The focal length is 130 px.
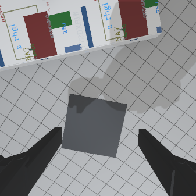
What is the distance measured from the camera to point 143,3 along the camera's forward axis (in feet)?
0.51

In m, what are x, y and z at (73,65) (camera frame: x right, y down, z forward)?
(-0.034, -0.046, 0.181)

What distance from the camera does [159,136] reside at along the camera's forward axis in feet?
0.63

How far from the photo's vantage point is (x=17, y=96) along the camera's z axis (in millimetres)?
188

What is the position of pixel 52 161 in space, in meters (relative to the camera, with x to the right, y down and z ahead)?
(-0.071, 0.099, 0.200)

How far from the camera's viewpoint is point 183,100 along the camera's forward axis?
185 mm

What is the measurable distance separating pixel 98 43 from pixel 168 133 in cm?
16.4

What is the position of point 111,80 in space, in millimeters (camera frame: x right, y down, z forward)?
(19, -25, 183)

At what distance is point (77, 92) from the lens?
0.19m

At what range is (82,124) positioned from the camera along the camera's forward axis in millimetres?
189

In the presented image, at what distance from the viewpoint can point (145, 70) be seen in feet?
0.59

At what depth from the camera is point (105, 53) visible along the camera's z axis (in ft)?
0.59

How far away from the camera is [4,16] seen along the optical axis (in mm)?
160
